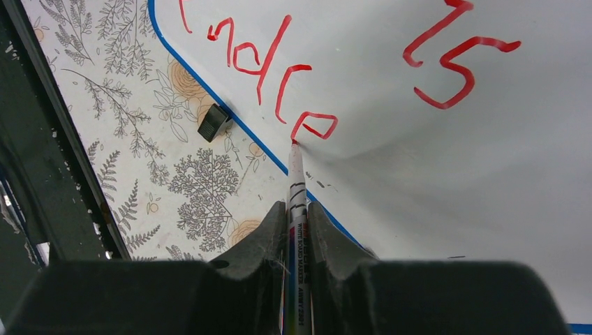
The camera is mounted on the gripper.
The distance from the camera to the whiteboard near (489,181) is 0.126m.
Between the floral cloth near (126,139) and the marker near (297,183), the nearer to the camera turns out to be the marker.
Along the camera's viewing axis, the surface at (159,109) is 0.248m out.
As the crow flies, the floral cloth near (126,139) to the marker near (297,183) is 0.178m.
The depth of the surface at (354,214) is 0.197m.
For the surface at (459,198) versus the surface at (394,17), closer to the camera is the surface at (394,17).
